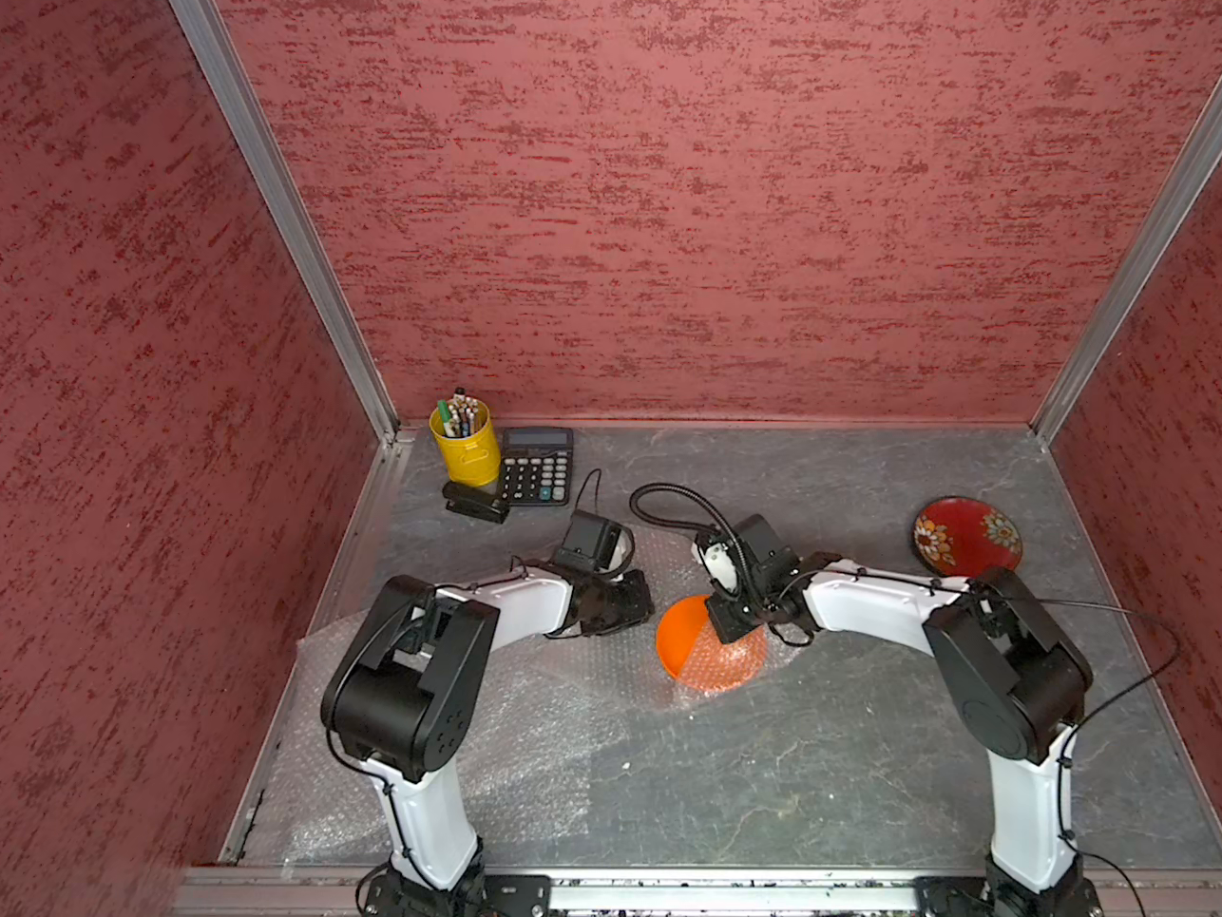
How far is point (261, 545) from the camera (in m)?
0.91
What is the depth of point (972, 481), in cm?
116.2
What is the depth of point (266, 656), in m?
0.92
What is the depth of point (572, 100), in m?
0.83
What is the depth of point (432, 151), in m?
0.89
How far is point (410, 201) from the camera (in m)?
0.95
